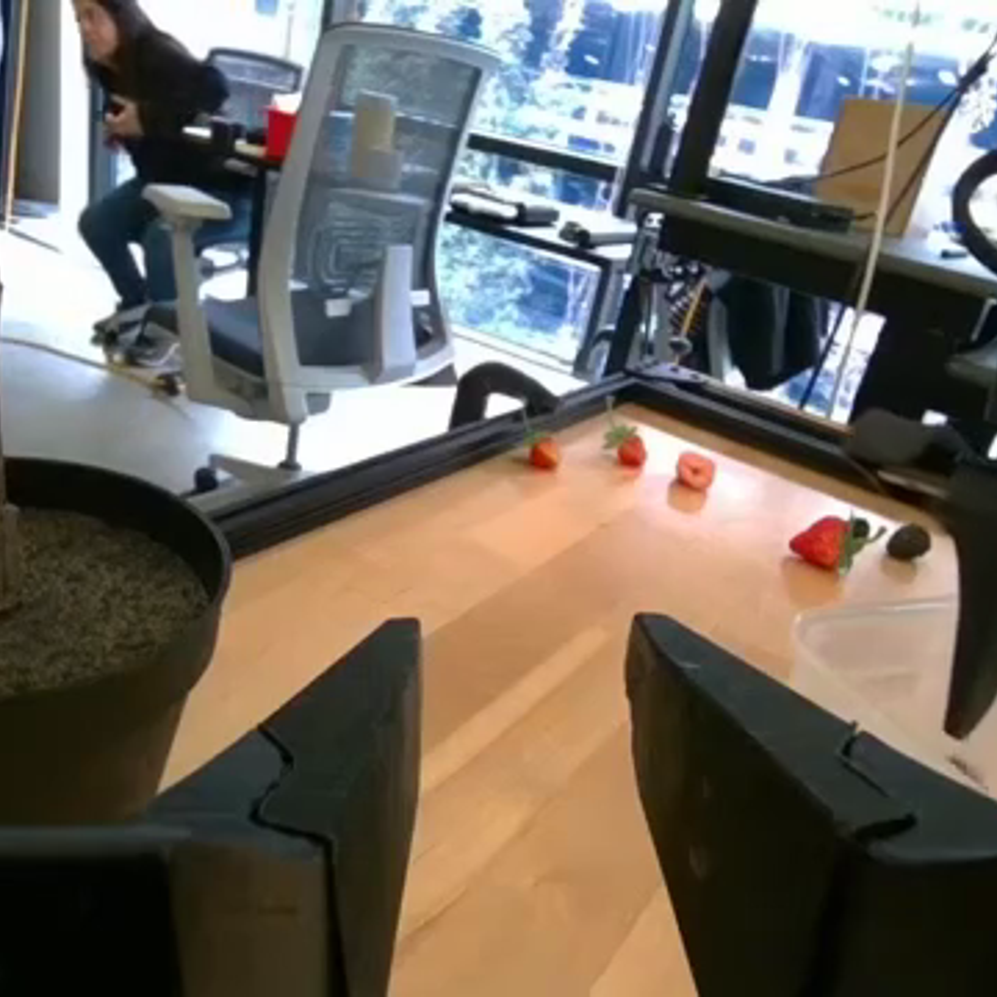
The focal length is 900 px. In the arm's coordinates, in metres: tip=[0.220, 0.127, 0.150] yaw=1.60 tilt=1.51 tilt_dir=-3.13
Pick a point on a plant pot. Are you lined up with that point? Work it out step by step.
Plant pot: pixel (42, 757)
Spot straight below the gripper: below the image
Gap right in the image ≈ -0.086 m
Gap up in the image ≈ 0.074 m
Image right, in the arm's axes = (cos(yaw), sin(yaw)) = (cos(1.60), sin(1.60)) = (-0.029, 1.000)
Image up, in the arm's axes = (-sin(yaw), cos(yaw)) = (-1.000, -0.029)
Move = gap right × image right + gap up × image up = -0.086 × (-0.029, 1.000) + 0.074 × (-1.000, -0.029) = (-0.072, -0.088) m
New position = tip + move = (0.220, 0.127) + (-0.072, -0.088) = (0.148, 0.039) m
Length of the move = √((-0.072)² + (-0.088)²) = 0.114 m
Lined up (within 0.02 m)? 0.114 ≥ 0.02, so no
